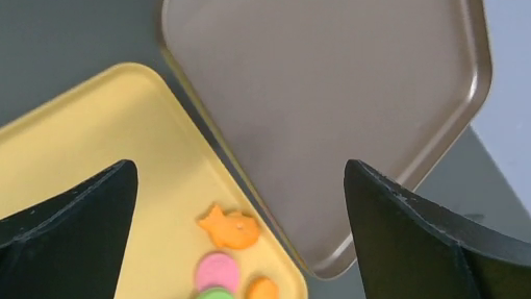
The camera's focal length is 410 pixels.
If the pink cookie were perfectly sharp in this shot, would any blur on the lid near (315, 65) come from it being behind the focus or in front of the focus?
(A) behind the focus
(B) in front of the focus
(B)
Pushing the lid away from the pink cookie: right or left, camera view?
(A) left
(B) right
(B)
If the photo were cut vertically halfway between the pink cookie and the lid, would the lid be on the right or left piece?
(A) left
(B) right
(B)
